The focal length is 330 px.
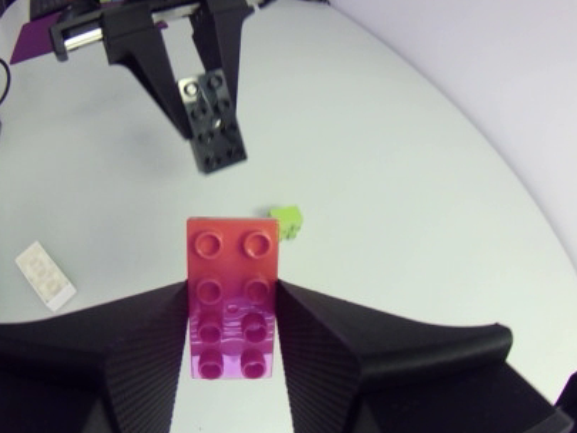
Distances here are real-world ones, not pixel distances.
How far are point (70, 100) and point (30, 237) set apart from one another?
24.2cm

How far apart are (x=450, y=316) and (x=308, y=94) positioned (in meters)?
0.392

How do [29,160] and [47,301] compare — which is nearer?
[47,301]

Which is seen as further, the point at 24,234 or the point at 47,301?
the point at 24,234

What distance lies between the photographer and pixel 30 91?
14.90 inches

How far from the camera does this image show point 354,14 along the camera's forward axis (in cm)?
79.9

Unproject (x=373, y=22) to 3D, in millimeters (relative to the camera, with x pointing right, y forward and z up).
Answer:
(253, 752, 520)

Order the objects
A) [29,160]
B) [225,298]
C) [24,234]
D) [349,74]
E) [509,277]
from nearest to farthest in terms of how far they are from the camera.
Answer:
[225,298]
[24,234]
[29,160]
[509,277]
[349,74]

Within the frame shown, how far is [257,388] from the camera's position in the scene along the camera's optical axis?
0.251m

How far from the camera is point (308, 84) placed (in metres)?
0.528

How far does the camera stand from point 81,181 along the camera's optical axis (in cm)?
31.6

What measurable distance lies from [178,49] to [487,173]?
2.039 feet

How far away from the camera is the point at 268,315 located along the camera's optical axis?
113 mm

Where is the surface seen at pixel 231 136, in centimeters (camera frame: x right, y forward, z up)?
(-3.4, 19.1, 4.9)

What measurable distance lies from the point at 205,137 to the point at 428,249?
314mm

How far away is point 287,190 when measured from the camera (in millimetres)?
381

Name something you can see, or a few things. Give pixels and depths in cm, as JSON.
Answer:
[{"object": "small white card", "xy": [44, 274], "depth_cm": 23.0}, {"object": "table", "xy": [436, 178], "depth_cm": 46.8}]

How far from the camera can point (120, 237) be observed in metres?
0.295
